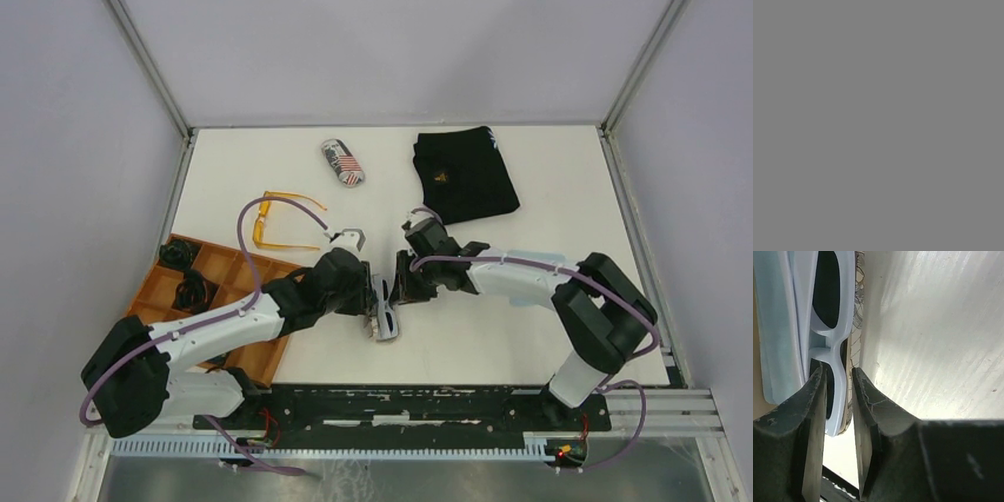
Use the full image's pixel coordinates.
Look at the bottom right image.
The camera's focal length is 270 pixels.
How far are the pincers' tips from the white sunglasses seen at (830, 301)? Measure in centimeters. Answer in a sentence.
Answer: Distance from the claw tips to the white sunglasses seen at (830, 301) is estimated at 4.0 cm.
